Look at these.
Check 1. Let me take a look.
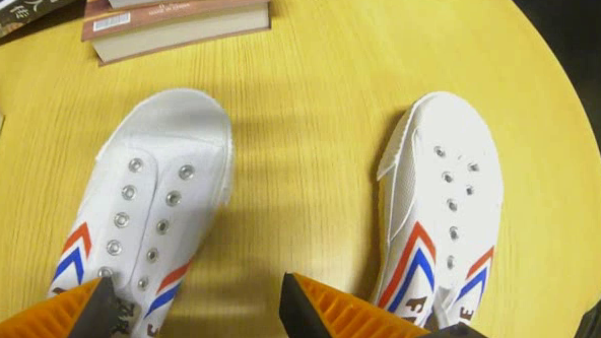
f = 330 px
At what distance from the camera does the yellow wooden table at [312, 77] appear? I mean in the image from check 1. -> 27.5 centimeters
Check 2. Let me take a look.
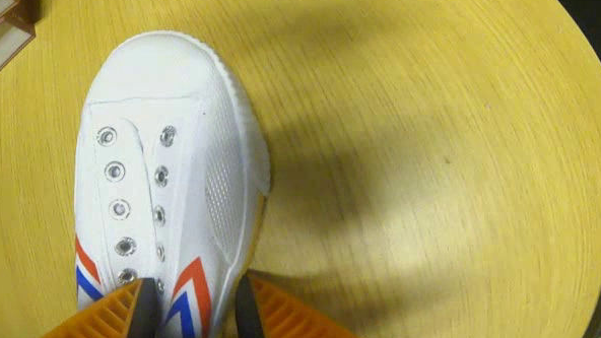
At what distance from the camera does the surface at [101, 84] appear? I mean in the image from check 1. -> 25.4 centimeters
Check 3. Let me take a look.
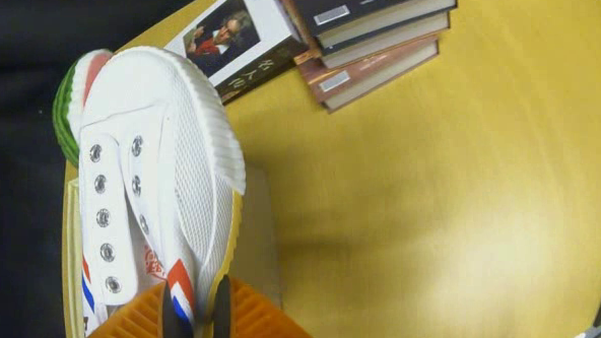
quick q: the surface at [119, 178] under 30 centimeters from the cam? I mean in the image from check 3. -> Yes
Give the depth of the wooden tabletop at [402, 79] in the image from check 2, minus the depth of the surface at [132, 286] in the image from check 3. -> 4.8 centimeters
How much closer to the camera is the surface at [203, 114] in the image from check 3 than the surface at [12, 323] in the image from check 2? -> 5.2 centimeters
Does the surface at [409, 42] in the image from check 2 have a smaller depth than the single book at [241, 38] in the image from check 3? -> Yes
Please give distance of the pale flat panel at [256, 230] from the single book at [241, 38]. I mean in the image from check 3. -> 29.2 centimeters
